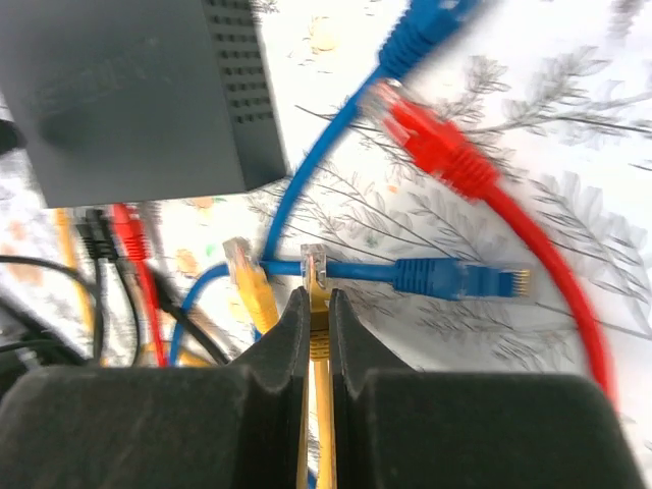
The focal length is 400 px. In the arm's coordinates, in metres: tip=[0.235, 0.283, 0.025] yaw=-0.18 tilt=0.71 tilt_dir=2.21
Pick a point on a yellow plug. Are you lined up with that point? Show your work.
Yellow plug: at (250, 279)
Going straight down, the gripper lands at: (337, 288)
Error right in the image: about -0.027 m
Error up in the image: about 0.004 m
Image right, in the arm's axes = (cos(yaw), sin(yaw)) = (cos(-0.18), sin(-0.18)) = (0.984, -0.179)
Image up, in the arm's axes = (-sin(yaw), cos(yaw)) = (0.179, 0.984)
Move = error right * image right + error up * image up = -0.027 * (0.984, -0.179) + 0.004 * (0.179, 0.984) = (-0.026, 0.009) m
Goal = tip + move = (0.235, 0.283) + (-0.026, 0.009) = (0.209, 0.292) m
Length of the move = sqrt((-0.026)^2 + 0.009^2) = 0.028 m
Lined up (within 0.02 m)? 0.028 >= 0.02, so no
